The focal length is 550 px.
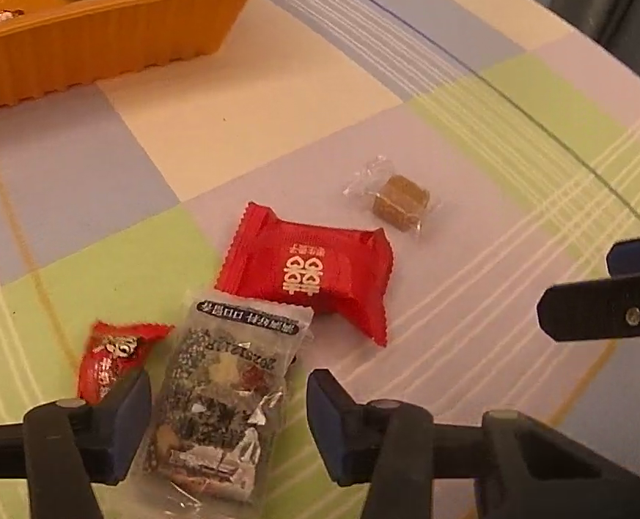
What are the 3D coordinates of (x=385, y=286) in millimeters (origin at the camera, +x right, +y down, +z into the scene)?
(25, 10, 207)

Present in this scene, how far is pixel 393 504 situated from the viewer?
0.230 ft

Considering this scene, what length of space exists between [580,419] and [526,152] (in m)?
0.157

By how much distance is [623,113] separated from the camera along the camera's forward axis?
0.348 metres

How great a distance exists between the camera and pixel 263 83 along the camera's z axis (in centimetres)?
29.3

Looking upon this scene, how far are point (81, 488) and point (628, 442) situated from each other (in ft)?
0.705

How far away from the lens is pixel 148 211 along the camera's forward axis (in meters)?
0.227

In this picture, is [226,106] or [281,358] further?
[226,106]

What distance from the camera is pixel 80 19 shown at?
0.220 metres

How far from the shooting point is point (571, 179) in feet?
0.947

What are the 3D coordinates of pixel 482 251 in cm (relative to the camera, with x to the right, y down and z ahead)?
(7.5, -0.3, 24.5)

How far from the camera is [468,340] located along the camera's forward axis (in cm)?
21.4

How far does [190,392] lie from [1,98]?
7.68 inches

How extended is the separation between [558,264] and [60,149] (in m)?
0.247

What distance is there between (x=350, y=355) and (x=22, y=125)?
199 millimetres

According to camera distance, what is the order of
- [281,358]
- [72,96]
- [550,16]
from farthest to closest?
[550,16] > [72,96] > [281,358]

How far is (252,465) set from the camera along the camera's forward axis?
15.0 cm

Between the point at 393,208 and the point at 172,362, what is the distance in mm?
119

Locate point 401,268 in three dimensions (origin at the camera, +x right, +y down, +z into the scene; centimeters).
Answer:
(3.5, 0.4, 23.1)

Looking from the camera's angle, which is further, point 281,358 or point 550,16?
point 550,16

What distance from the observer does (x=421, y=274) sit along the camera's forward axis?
0.759 feet

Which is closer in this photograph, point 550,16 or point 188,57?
point 188,57

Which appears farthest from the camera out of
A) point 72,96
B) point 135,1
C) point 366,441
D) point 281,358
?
point 72,96
